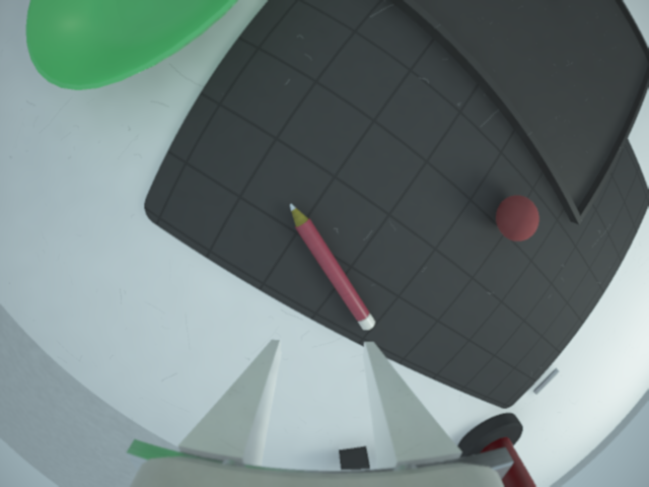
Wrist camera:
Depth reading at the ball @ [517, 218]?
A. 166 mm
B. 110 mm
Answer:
A
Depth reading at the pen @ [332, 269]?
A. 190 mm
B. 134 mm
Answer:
A
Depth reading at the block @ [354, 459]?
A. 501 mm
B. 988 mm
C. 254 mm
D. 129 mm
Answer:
C
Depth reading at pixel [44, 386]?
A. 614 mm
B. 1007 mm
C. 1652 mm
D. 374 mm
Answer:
B
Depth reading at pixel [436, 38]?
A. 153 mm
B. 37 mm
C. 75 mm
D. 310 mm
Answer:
A
